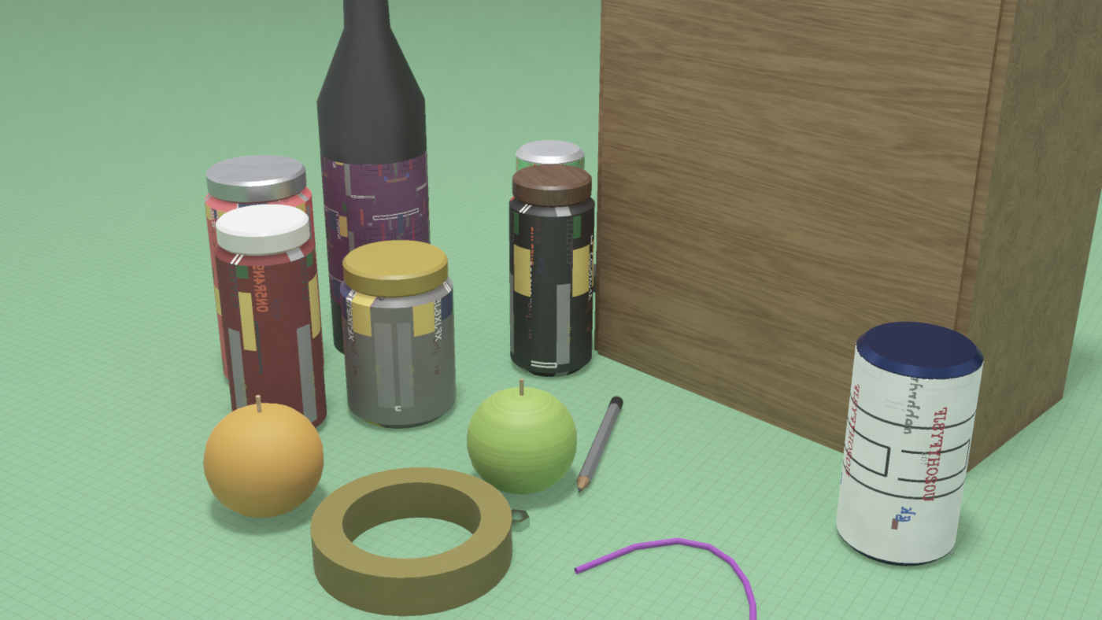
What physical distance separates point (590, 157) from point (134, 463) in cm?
73.7

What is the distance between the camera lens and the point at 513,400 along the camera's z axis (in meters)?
0.745

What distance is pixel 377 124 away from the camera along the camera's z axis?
2.829 feet

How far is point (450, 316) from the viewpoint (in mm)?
829

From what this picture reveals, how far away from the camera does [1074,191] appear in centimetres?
78.7

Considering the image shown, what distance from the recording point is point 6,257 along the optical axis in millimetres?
1121

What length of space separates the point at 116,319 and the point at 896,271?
604 mm

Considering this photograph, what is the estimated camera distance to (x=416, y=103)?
87.7 cm

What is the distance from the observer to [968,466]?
78.8cm

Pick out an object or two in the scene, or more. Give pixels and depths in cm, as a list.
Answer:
- jar [551,269]: 87.0 cm

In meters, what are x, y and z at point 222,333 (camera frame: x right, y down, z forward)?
(-0.228, 0.016, 0.877)

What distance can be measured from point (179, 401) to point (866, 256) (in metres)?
0.469

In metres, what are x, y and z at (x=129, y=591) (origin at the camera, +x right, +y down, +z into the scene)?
(-0.224, 0.150, 0.674)

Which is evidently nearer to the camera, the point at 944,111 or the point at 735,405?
the point at 944,111

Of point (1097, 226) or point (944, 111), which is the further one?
point (1097, 226)

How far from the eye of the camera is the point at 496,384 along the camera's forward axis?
2.948ft

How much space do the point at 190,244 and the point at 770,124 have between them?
0.600 meters
